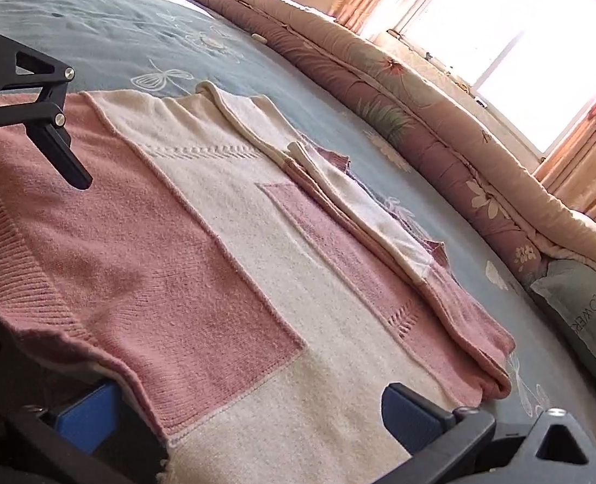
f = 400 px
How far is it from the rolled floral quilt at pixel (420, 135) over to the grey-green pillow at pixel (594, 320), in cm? 66.5
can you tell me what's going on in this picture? a pink and cream knitted sweater is lying partly folded on a bed with a blue patterned sheet, with gripper parts at the edges and a floral quilt by a bright window.
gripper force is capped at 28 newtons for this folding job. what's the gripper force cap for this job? 28 newtons
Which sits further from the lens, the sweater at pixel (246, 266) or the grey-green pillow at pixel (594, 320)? grey-green pillow
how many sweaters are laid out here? just one
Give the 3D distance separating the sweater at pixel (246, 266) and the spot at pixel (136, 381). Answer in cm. 15.1
